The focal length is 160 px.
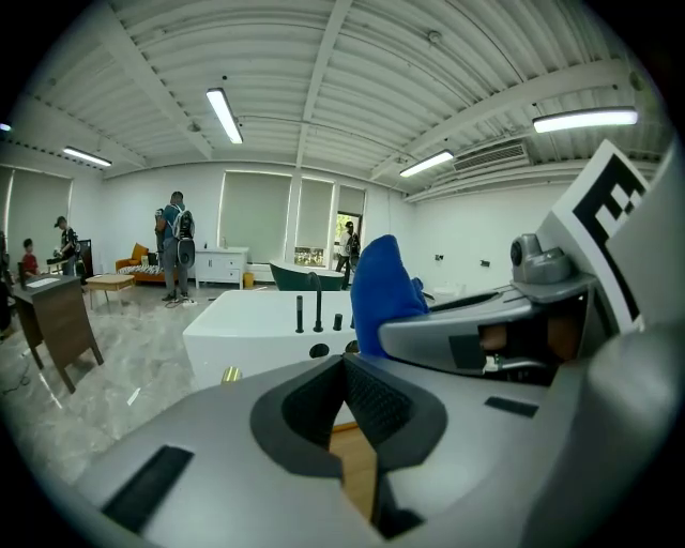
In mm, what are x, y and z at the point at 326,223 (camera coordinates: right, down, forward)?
(-336, -1250, 3742)

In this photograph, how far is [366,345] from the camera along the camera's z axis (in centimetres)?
12.2

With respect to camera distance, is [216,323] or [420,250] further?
[420,250]

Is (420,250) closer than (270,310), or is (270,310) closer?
(270,310)

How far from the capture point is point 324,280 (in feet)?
7.998

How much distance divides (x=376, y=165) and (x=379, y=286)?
12.909 feet

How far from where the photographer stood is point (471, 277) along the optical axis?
2.590 m

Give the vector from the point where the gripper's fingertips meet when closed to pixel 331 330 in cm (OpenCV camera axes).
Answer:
(-6.0, 23.5, 71.6)

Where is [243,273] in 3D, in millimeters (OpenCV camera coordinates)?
(-1933, -41, 2927)

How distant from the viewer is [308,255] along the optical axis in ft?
12.516

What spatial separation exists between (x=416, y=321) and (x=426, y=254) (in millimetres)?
4171

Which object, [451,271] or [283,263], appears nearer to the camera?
[283,263]

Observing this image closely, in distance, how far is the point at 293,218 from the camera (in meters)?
3.426

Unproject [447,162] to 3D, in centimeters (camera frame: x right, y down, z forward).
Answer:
(201.6, -214.6, 235.6)

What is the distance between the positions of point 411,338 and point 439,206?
14.273 feet

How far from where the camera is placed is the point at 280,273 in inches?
89.17

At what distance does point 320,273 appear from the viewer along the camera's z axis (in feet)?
8.261

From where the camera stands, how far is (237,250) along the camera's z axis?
2.712 m

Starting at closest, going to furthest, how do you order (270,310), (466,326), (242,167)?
(466,326) < (270,310) < (242,167)

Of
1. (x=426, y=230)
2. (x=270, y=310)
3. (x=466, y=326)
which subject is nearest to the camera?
(x=466, y=326)

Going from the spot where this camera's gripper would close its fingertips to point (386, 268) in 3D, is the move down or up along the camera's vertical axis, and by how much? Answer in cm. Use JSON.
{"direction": "up", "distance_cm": 5.9}

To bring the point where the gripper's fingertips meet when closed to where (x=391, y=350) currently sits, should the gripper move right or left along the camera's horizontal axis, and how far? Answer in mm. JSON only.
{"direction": "right", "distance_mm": 27}

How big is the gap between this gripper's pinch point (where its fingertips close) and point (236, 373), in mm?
216

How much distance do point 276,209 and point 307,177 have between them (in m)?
1.021

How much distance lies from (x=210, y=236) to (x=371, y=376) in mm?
3955

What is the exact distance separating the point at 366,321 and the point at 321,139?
3279 millimetres

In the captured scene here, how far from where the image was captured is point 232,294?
3.703 feet
